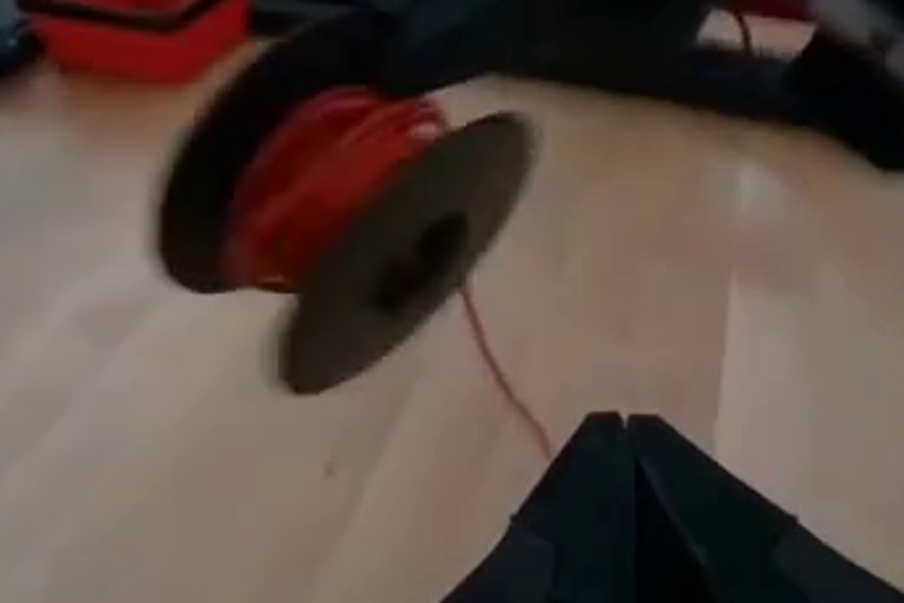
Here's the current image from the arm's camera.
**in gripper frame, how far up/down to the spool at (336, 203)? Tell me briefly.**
It's 2.3 centimetres up.

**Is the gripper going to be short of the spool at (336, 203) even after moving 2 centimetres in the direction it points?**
Yes.

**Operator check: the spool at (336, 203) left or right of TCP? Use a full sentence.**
With respect to the fingers, the spool at (336, 203) is located on the left.

